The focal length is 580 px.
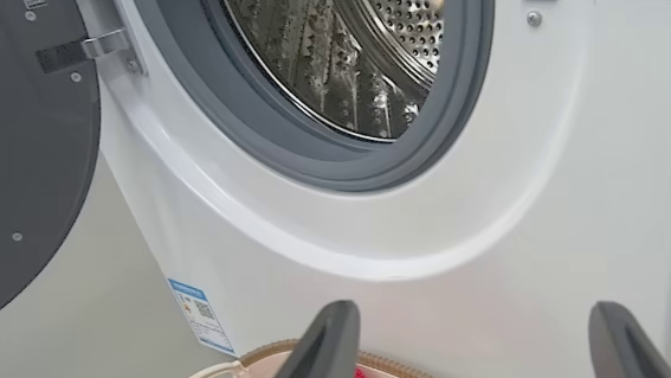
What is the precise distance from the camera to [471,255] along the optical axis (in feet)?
1.460

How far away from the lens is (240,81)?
61.8cm

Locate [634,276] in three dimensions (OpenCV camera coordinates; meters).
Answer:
(0.201, 0.057, 0.361)

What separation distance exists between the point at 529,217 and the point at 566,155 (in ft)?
0.186

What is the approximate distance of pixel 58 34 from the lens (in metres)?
0.577

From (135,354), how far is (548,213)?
0.726 meters

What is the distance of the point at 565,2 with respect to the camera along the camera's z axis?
334mm

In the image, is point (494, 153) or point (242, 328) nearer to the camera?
point (494, 153)

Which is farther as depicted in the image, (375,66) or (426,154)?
(375,66)

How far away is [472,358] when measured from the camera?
49.9 centimetres

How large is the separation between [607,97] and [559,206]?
3.25 inches

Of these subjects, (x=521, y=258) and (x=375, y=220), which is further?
(x=375, y=220)

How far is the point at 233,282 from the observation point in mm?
689

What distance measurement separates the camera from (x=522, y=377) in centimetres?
47.3

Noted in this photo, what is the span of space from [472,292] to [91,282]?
2.850 ft

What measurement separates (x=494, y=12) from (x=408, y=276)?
230mm

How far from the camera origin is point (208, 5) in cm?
62.1

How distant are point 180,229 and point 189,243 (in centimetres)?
1.9

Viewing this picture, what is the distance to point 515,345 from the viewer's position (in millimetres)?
460

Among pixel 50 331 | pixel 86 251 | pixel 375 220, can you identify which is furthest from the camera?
pixel 86 251

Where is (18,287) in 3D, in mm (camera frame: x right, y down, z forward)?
(-299, 97, 608)

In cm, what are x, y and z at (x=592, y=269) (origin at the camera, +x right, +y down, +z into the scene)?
(17.7, 5.4, 37.9)

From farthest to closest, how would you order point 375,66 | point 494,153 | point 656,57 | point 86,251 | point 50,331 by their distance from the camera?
1. point 86,251
2. point 50,331
3. point 375,66
4. point 494,153
5. point 656,57
